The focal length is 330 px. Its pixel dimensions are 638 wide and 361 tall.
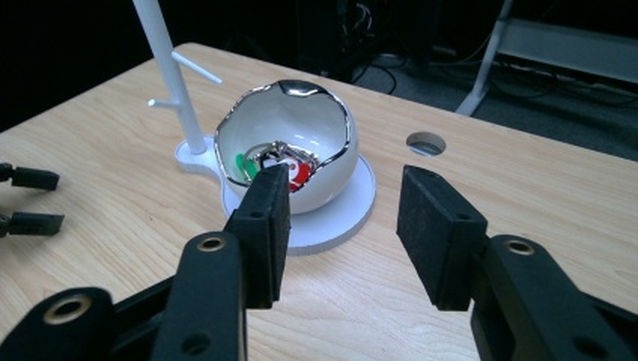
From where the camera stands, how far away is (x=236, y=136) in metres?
0.336

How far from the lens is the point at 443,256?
0.076m

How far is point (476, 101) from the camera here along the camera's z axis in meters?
1.562

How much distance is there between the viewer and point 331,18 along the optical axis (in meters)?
1.550

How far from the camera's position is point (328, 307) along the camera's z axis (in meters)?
0.276

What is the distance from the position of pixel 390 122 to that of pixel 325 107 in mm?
164

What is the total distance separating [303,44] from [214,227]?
5.062ft

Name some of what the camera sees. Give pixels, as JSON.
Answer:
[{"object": "bowl", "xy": [331, 148]}]

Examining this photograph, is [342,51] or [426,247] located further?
[342,51]

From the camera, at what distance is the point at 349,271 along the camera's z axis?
0.299m

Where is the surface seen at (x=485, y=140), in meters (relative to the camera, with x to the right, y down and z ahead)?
(0.214, -0.051, 0.418)

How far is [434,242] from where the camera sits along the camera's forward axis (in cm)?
8.0

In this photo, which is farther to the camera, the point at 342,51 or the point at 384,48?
the point at 384,48

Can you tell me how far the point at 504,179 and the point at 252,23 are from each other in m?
1.513

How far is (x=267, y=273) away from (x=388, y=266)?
0.799 ft

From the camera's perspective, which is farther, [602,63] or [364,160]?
[602,63]

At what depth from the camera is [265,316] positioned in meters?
0.274

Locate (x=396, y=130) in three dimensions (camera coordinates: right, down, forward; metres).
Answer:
(0.105, -0.068, 0.442)
